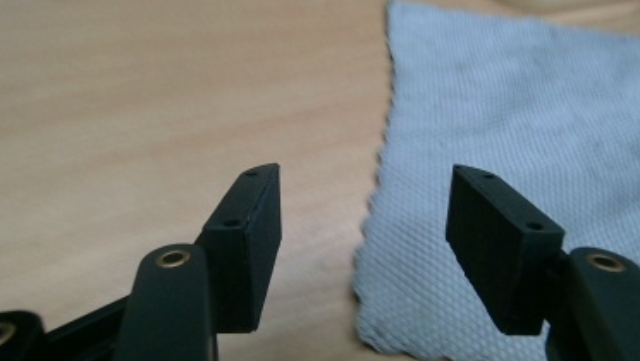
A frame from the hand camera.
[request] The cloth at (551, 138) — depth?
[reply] The cloth at (551, 138) sits about 0.182 m away.
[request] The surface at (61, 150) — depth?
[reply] The surface at (61, 150) sits about 0.160 m away.
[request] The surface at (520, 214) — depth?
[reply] The surface at (520, 214) sits about 0.075 m away.
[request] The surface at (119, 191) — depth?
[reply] The surface at (119, 191) sits about 0.151 m away.
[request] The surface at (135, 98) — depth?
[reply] The surface at (135, 98) sits about 0.178 m away.
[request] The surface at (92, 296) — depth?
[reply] The surface at (92, 296) sits about 0.129 m away.
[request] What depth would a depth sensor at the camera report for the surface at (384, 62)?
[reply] It's about 0.209 m away.
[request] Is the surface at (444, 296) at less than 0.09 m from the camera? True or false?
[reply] false
